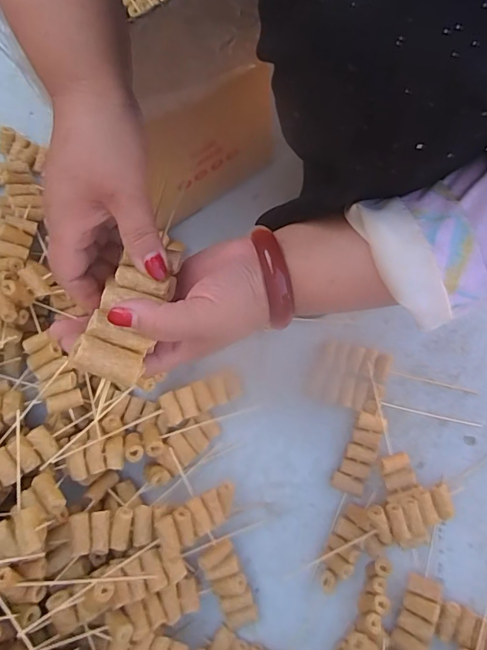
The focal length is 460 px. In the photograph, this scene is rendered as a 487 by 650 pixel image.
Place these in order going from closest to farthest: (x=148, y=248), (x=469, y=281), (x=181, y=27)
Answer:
(x=469, y=281) → (x=148, y=248) → (x=181, y=27)

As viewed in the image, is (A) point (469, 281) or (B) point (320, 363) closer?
(A) point (469, 281)

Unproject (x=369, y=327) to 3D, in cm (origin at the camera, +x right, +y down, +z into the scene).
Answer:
(16.9, 0.3, 60.0)

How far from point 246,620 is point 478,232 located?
19.50 inches

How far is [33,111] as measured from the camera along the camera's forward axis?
0.66 m

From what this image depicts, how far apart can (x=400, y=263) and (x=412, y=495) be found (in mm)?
365

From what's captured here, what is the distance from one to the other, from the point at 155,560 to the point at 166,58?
18.71 inches

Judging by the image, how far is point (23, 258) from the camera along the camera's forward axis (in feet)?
1.87

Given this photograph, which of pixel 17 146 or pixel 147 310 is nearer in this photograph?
pixel 147 310

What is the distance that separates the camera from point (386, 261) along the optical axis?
0.26 m

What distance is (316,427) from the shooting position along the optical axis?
582 millimetres

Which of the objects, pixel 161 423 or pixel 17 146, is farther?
pixel 17 146

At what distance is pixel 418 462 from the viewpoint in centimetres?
57.2

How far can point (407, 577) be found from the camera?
1.766 ft

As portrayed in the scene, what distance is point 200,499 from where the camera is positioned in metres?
0.52

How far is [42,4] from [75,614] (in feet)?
1.69

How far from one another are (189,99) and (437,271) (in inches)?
10.77

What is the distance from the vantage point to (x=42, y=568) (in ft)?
1.58

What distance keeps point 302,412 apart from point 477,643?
31.0cm

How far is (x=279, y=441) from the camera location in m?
0.58

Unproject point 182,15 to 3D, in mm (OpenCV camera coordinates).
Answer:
(-46, -234, 330)

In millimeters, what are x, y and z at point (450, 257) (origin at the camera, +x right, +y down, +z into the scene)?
(117, -38, 247)

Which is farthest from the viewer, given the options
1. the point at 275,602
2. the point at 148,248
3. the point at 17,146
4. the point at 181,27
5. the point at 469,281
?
the point at 17,146
